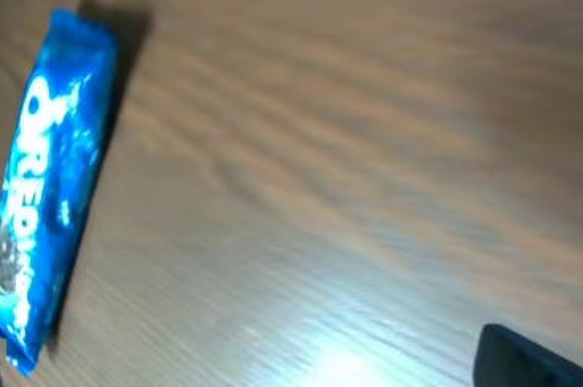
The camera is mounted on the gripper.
**Edge to edge, how wide is the Oreo packet seen at (56, 156) in cm? Return JSON.**
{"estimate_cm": 4.6}

**how far away is the Oreo packet seen at (56, 156) from the camera in this shot
I need it in cm. Return JSON.**
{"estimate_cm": 26.5}

**Give an estimate of the overall length of the Oreo packet seen at (56, 156). I need it in cm. Return JSON.**
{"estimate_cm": 19.6}

